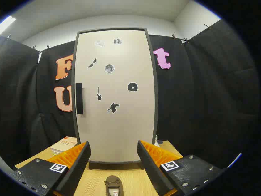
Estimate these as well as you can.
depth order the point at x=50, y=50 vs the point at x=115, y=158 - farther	The point at x=50, y=50.
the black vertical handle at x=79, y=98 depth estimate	36.2 cm.
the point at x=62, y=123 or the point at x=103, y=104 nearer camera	The point at x=103, y=104.
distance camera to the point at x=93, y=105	39.5 cm.
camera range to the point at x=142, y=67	41.7 cm.
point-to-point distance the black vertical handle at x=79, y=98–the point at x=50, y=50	121.8 cm.
